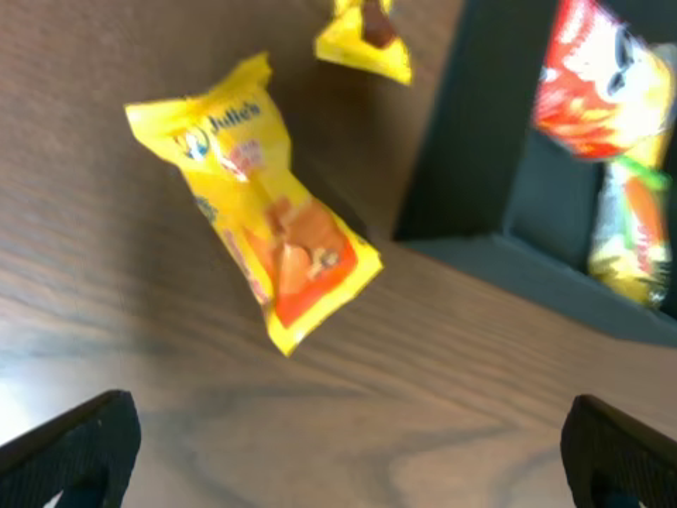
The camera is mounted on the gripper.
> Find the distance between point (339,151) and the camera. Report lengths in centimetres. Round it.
24
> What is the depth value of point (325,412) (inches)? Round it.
9
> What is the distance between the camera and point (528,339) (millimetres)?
296
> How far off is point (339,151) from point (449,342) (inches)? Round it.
5
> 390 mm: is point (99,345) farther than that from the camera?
no
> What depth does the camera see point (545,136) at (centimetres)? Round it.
30
